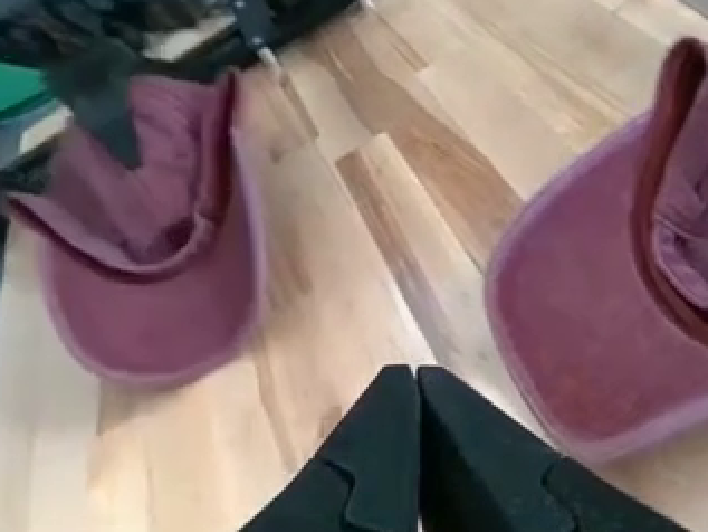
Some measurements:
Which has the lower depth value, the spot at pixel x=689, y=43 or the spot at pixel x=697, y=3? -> It looks like the spot at pixel x=689, y=43 is nearer.
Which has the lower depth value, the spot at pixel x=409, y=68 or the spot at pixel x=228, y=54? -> It looks like the spot at pixel x=409, y=68 is nearer.
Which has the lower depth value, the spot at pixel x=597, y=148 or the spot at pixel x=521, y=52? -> It looks like the spot at pixel x=597, y=148 is nearer.
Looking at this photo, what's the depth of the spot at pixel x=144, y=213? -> Depth: 49.6 centimetres.
